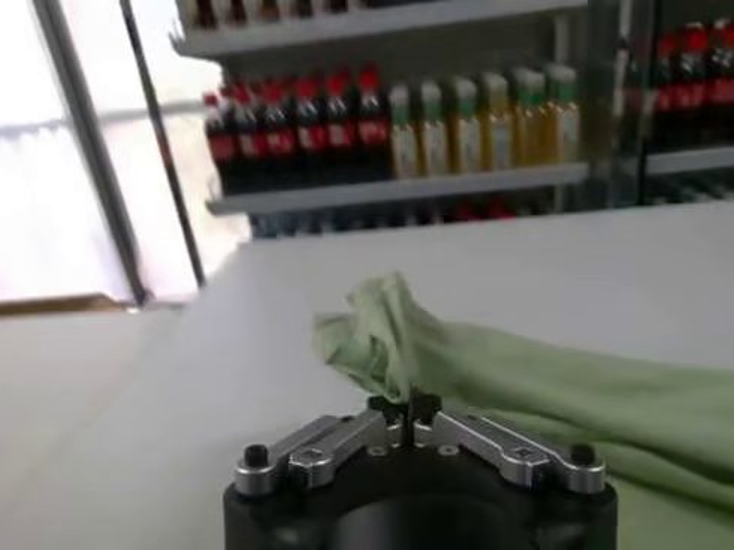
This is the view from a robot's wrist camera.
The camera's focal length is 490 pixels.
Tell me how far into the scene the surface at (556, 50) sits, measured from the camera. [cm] 129.5 cm
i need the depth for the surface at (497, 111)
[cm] 109.1 cm
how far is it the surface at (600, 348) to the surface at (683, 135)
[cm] 96.3 cm
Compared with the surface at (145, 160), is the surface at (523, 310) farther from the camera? No
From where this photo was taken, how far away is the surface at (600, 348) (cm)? 37.0 cm
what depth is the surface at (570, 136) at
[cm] 109.0 cm
